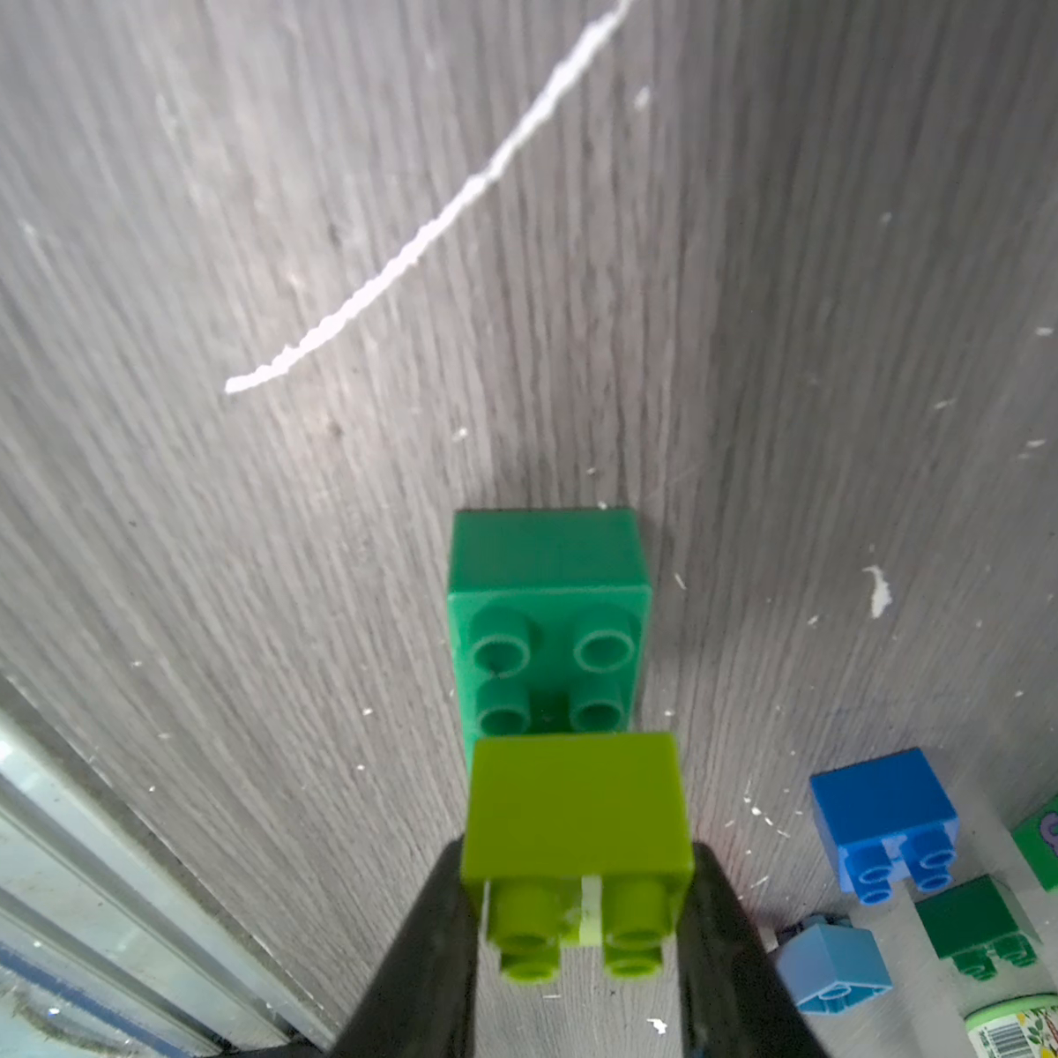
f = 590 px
I need the blue brick @ (x=887, y=821) at the green brick @ (x=576, y=850). Do I move it left or right in the picture?

left

Would carrying the green brick @ (x=576, y=850) to the blue brick @ (x=887, y=821) move it farther from the camera or closer to the camera?

farther

Is the blue brick @ (x=887, y=821) too wide to fit in the gripper, which opens to 2cm?

yes

